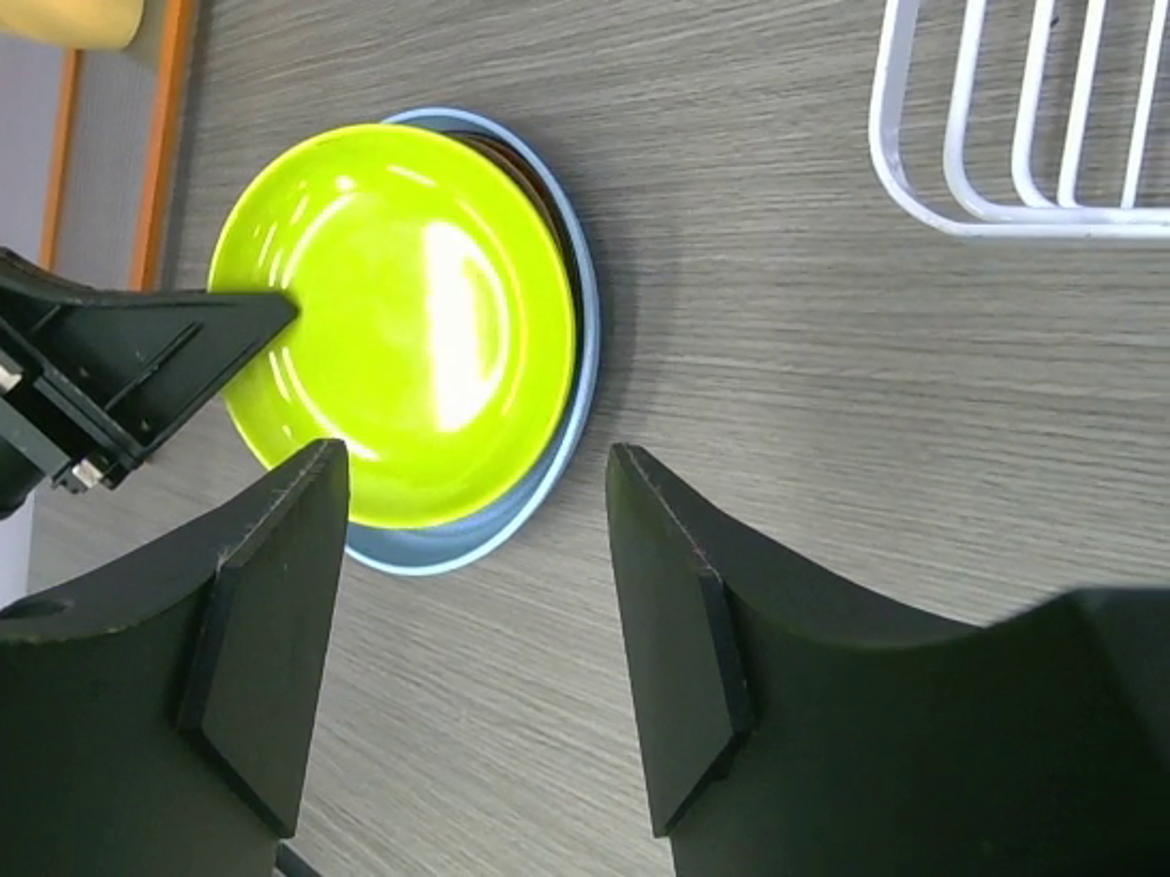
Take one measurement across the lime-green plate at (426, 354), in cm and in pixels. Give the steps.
True span ≈ 15.3 cm
Opposite edges: (369, 124), (423, 525)
Span in the image = √((423 − 369)² + (525 − 124)²) = 405 px
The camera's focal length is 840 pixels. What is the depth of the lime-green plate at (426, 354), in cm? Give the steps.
Distance = focal length × true span / span in the image = 840 × 15.3 / 405 = 31.7 cm
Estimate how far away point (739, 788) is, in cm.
7.4
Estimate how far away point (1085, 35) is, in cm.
22.0
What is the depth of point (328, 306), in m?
0.340
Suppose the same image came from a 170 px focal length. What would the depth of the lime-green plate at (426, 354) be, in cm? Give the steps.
Distance = focal length × true span / span in the image = 170 × 15.3 / 405 = 6.4 cm
